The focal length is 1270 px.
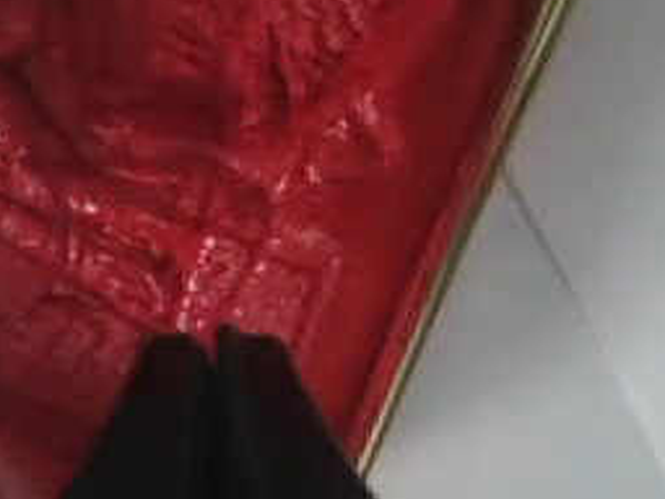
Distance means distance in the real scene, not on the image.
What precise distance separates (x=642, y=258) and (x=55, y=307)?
8.0cm

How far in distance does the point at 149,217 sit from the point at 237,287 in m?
0.01

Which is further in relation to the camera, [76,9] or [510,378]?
[510,378]

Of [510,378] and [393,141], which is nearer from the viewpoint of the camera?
[393,141]

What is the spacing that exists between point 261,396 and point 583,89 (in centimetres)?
8.5

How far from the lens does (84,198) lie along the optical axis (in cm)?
16.7

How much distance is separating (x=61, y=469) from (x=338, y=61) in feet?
0.22

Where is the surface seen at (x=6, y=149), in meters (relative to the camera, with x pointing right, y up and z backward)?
(-0.042, 0.013, -0.163)

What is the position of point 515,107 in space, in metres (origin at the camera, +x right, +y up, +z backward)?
(0.023, 0.018, -0.164)

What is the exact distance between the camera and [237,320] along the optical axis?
17.2 centimetres

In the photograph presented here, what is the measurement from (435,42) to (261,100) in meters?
0.02

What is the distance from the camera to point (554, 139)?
6.86 inches

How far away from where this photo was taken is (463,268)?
0.18 m

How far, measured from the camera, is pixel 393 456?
0.19m

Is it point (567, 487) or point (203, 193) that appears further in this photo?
point (567, 487)

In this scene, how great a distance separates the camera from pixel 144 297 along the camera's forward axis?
173 millimetres

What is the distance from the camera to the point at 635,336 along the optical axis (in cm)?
18.4

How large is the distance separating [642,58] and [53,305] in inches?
3.33

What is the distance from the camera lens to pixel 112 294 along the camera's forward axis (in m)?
0.17

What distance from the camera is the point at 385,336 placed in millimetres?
171

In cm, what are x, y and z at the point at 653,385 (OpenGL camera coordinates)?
(4.4, -1.8, -18.7)
